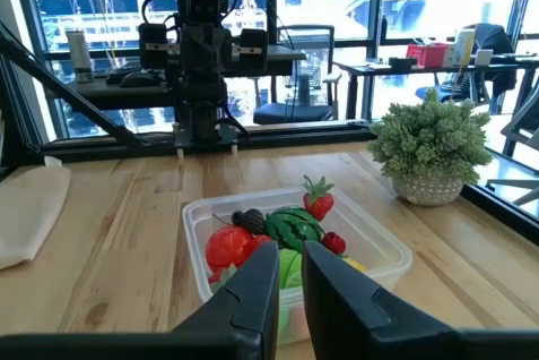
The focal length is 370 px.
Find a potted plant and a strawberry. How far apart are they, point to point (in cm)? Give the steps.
Potted plant: at (427, 146), depth ≈ 47.3 cm
Strawberry: at (316, 198), depth ≈ 40.3 cm
Offset in the image plane ≈ 17.0 cm
Depth offset = 47.3 - 40.3 = 7.0 cm
Straight-line distance = √(offset in the image plane² + depth offset²) = √(17.0² + 7.0²) = 18.4 cm
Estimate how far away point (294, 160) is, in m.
0.750
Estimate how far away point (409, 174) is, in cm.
50.0
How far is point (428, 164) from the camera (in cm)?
47.4
